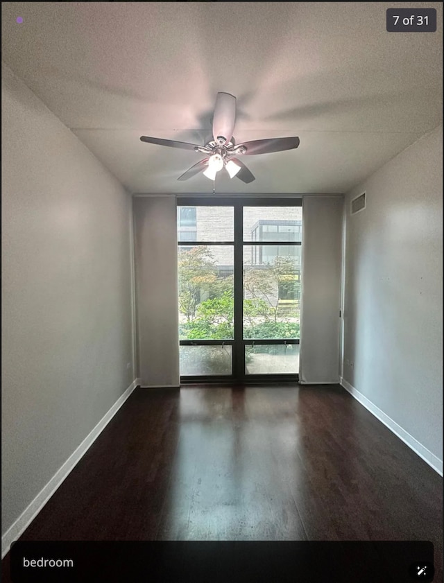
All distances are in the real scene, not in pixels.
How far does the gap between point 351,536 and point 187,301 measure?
248 centimetres

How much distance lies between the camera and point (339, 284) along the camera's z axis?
9.84 ft

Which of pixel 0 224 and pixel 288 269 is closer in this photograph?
pixel 0 224

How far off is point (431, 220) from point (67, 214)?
6.52 feet

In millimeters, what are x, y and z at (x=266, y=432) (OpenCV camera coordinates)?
(406, 1283, 2145)

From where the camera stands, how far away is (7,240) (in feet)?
3.82

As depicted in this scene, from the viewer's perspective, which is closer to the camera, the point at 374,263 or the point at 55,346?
the point at 374,263

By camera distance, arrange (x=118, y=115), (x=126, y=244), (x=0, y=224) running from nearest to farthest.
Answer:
(x=0, y=224), (x=118, y=115), (x=126, y=244)

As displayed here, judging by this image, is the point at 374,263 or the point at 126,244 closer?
the point at 374,263

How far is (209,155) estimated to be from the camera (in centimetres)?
170

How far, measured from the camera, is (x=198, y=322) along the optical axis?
3156 millimetres

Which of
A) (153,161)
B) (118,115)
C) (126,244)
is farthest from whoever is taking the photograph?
(126,244)

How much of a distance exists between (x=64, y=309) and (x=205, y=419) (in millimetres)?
1655

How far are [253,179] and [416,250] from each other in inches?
60.6

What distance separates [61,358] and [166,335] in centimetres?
158

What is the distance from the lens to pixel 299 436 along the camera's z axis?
2.10m

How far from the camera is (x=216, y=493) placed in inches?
57.7

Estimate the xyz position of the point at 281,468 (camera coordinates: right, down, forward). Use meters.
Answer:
(0.43, 1.27, 1.70)

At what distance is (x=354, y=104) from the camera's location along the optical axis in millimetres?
1318

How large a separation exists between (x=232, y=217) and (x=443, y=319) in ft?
9.55

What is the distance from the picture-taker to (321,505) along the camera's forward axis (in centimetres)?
139

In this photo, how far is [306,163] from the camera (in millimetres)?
1990

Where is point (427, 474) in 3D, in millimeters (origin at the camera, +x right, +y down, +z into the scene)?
(1346, 1198, 1548)
